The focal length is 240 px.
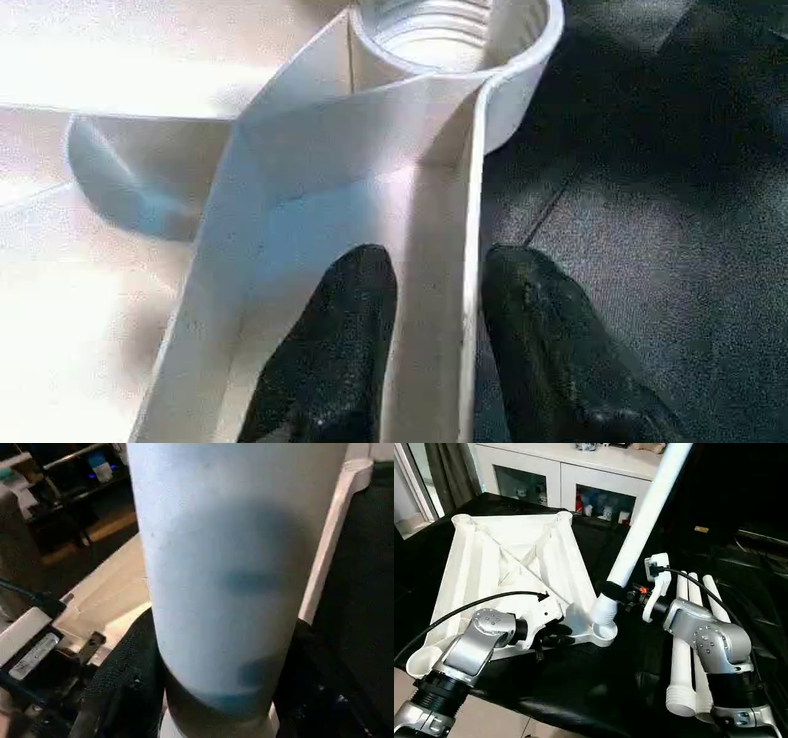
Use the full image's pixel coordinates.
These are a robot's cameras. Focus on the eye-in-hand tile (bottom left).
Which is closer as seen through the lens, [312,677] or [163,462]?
[163,462]

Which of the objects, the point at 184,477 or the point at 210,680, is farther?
the point at 210,680

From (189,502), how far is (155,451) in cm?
1.0

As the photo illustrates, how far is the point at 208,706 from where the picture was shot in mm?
72

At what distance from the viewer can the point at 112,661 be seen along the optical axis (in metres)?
0.065

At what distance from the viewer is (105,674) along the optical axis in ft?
0.202

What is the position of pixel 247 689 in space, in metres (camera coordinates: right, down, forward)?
(0.014, 0.028, 0.068)

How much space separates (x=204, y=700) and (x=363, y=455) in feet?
2.123

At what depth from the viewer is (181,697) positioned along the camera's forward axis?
2.93 inches

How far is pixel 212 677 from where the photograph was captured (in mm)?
64

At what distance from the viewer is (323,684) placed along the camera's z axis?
0.201 feet

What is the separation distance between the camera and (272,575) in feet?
0.165

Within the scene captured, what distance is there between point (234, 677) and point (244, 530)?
0.040 metres

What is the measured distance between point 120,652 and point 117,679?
0.010m

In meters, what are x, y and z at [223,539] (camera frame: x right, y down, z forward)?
(0.005, -0.010, 0.045)

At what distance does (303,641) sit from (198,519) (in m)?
0.051

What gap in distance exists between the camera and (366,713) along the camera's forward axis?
0.178 feet

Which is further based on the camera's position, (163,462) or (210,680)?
(210,680)

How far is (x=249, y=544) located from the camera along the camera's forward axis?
4.6 centimetres

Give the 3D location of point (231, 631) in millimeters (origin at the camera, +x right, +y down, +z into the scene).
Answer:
(8, 9, 56)
